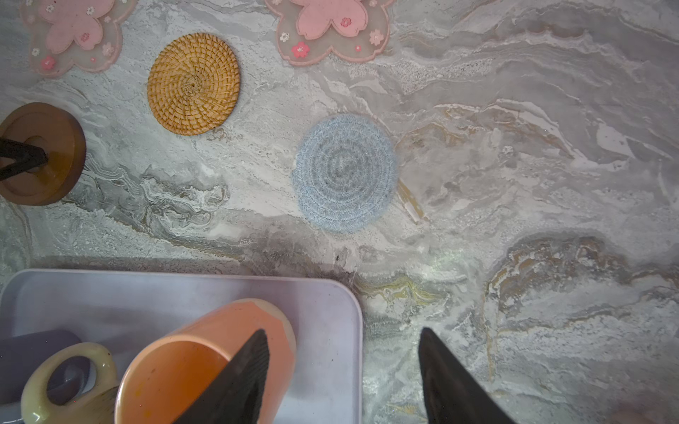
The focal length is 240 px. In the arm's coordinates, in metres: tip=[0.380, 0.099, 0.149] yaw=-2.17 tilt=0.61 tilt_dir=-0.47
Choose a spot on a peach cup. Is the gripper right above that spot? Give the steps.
Peach cup: pixel (176, 364)
Where the gripper would land: (353, 285)
Offset right in the picture ~ -0.133 m
Offset up in the picture ~ -0.048 m
Picture right, in the arm's axes = (cos(yaw), sin(yaw)) = (cos(-2.17), sin(-2.17)) = (-0.564, -0.826)
Picture up, in the arm's axes = (-sin(yaw), cos(yaw)) = (0.826, -0.564)
Move = offset right * picture right + offset up * picture up = -0.133 * (-0.564, -0.826) + (-0.048) * (0.826, -0.564) = (0.035, 0.137) m
New position = tip + move = (0.380, 0.099) + (0.035, 0.137) = (0.415, 0.236) m
Distance to move = sqrt(0.035**2 + 0.137**2) = 0.141 m
Lined up (within 0.02 m)? 0.141 >= 0.02, so no
